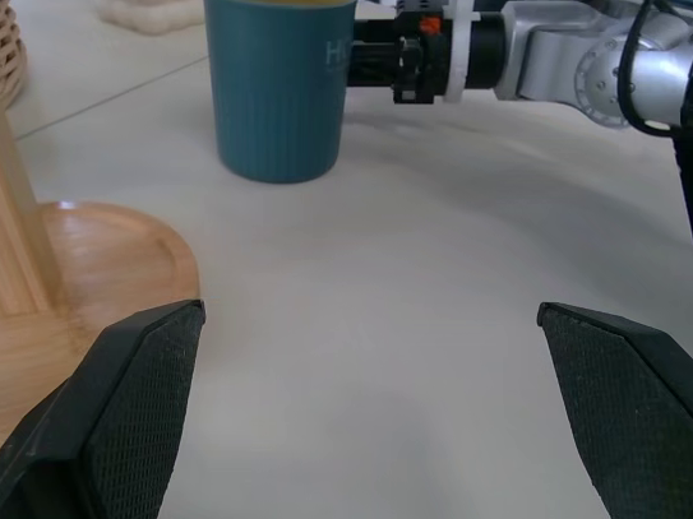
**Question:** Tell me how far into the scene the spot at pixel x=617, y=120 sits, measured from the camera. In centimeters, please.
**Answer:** Maybe 30.2 cm.

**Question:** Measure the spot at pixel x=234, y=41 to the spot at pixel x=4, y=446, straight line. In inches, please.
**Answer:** approx 9.0 in

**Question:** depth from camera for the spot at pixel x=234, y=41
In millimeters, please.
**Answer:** The depth is 246 mm.

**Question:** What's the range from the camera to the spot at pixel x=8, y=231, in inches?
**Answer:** That's 6.4 in.

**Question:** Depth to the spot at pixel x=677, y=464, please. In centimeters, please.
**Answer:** It's about 6.4 cm away.

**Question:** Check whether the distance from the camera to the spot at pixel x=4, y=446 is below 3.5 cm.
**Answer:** no

